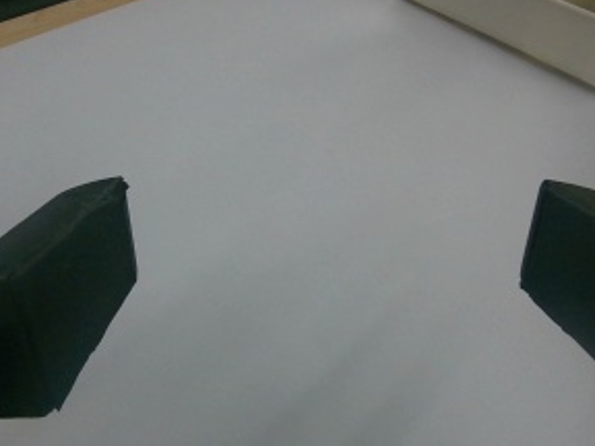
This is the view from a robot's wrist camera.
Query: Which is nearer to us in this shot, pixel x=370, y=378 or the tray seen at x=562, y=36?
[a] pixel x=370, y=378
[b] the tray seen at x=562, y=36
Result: [a]
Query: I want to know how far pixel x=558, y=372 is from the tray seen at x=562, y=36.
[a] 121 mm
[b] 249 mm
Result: [b]
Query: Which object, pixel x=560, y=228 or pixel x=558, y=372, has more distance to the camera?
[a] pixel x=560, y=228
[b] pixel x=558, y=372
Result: [b]
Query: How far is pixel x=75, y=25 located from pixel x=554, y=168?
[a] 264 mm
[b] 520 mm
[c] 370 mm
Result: [c]
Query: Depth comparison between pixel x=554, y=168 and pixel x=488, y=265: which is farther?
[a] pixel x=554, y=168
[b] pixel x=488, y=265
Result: [a]
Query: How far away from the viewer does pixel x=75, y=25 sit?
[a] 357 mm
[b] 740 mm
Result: [a]
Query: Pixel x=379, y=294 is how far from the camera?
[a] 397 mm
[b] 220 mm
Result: [b]
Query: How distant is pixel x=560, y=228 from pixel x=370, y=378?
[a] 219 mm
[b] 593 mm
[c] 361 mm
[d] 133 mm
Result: [d]
